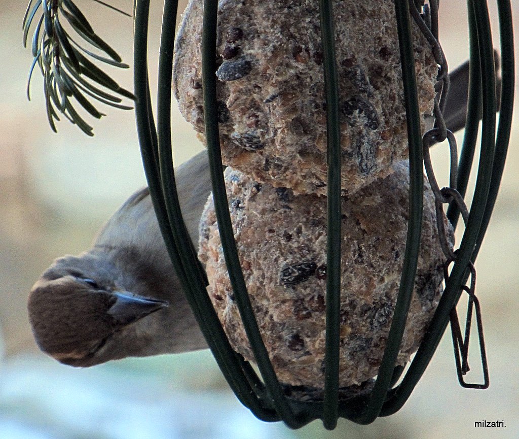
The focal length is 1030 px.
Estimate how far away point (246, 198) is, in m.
0.176
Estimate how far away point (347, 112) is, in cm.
16.2
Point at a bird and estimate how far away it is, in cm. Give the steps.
Location: (139, 276)
Opposite edges: (37, 342), (467, 64)
Apparent size = √((467 - 37)² + (342 - 64)²) = 512 px
True size ≈ 13.0 cm
Distance from the camera = focal length · true size / apparent size = 1030 · 13.0 / 512 = 26.2 cm
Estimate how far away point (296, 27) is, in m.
0.162
